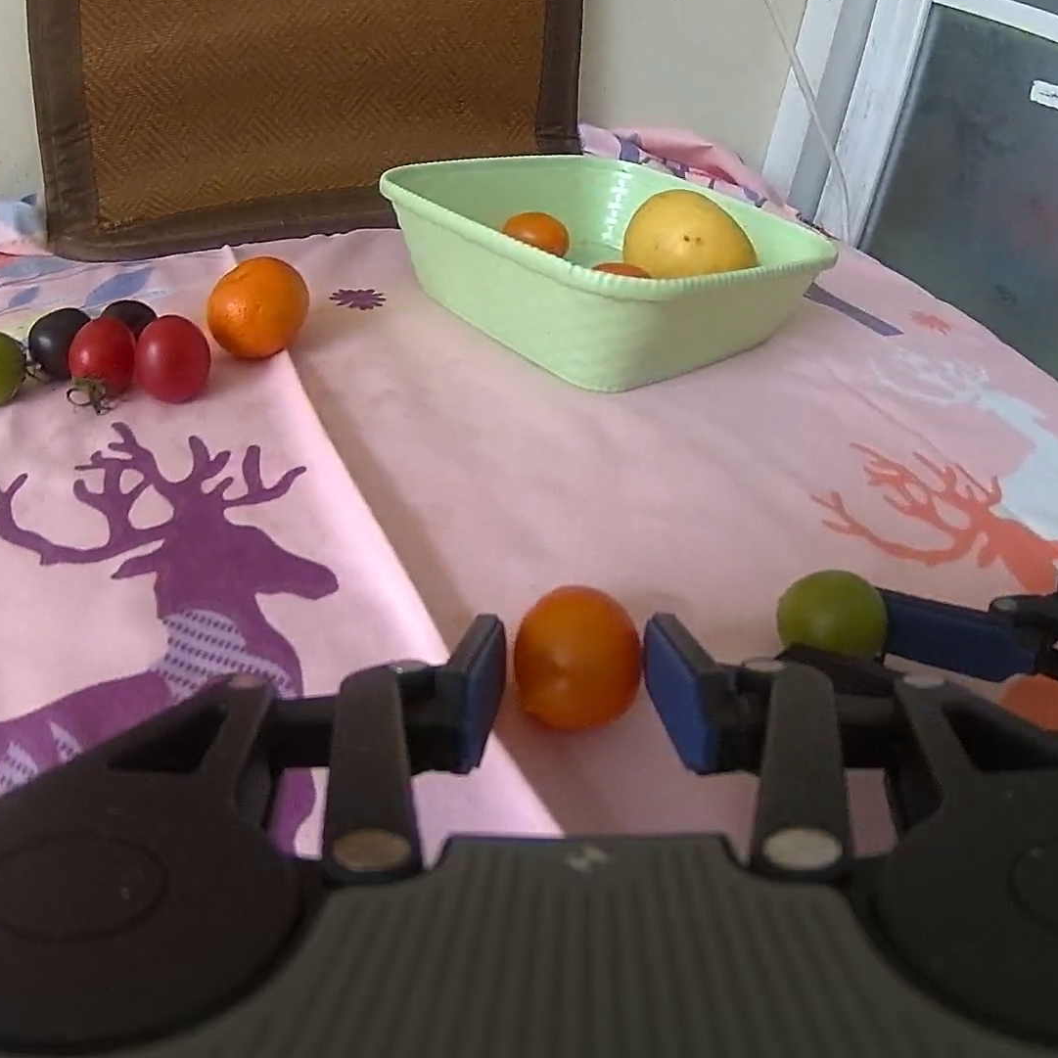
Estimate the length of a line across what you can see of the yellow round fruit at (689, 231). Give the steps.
Real span ~ 5.2 cm
Opposite edges: (623, 240), (739, 225)
Span in the image = sqrt((739 - 623)**2 + (240 - 225)**2) = 117 px
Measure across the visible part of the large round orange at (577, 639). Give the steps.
Real span ~ 3.1 cm
Opposite edges: (577, 585), (577, 729)
Span in the image = 729 - 585 = 144 px
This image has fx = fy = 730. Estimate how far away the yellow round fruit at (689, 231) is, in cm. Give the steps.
Depth = focal length * real span / span in the image = 730 * 5.2 / 117 = 32.4 cm
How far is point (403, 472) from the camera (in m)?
0.221
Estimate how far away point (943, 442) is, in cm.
30.4
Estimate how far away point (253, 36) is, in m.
0.370
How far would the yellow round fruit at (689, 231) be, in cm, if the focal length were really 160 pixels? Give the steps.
Depth = focal length * real span / span in the image = 160 * 5.2 / 117 = 7.1 cm
